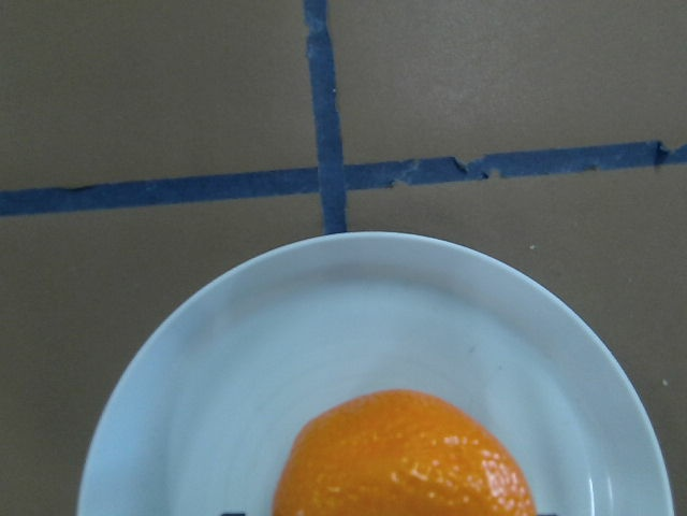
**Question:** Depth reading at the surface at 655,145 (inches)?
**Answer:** 7.5 in

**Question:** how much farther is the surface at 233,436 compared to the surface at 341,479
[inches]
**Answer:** 1.3 in

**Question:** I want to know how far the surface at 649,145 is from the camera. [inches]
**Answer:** 7.5 in

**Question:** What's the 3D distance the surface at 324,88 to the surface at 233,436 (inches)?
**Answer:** 5.3 in

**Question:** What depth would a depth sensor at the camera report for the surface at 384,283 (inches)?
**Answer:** 7.0 in

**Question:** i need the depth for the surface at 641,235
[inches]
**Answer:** 7.3 in

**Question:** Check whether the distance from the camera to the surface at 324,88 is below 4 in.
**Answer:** no

